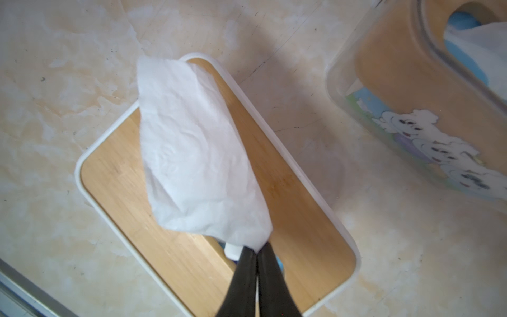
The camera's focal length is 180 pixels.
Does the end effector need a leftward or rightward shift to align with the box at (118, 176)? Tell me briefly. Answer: Compared with the jaws, the box at (118, 176) is off to the left.
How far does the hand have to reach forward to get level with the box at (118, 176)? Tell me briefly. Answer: Looking down the gripper's axis, the fingertips are behind the box at (118, 176) by 3.4 centimeters.
